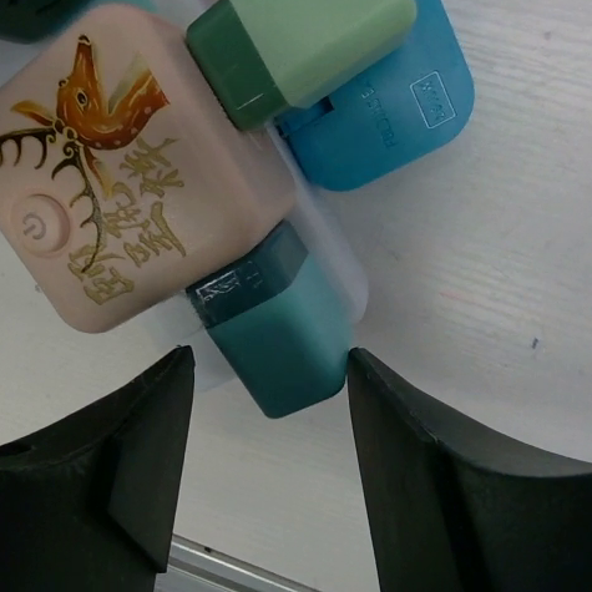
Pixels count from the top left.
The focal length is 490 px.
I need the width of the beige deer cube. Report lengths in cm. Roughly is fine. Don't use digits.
Six centimetres
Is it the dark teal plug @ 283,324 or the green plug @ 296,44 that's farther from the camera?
The dark teal plug
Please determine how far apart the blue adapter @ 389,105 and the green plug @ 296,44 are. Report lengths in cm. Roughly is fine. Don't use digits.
Four centimetres
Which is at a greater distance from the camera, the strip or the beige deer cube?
The strip
